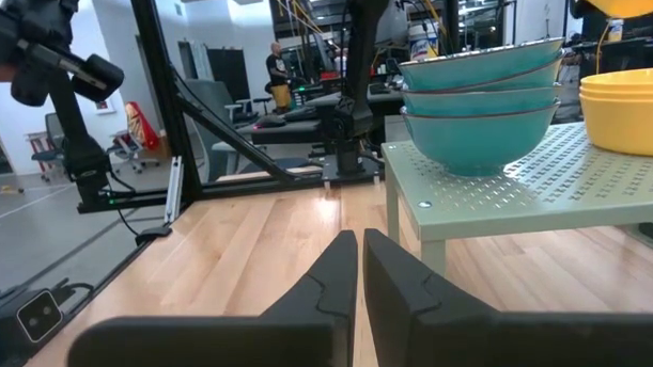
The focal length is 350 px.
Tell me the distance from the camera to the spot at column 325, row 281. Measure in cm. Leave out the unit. 7.0
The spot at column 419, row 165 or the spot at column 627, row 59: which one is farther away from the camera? spot at column 627, row 59
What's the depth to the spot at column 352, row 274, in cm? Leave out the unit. 7.3
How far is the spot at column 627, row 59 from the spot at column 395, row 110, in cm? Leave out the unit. 386.8
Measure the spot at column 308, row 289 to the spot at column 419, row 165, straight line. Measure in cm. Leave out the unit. 27.3
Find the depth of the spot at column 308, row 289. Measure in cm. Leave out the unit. 6.6
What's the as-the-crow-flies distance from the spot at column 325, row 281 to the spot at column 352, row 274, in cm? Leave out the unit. 0.7
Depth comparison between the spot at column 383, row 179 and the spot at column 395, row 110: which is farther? spot at column 395, row 110
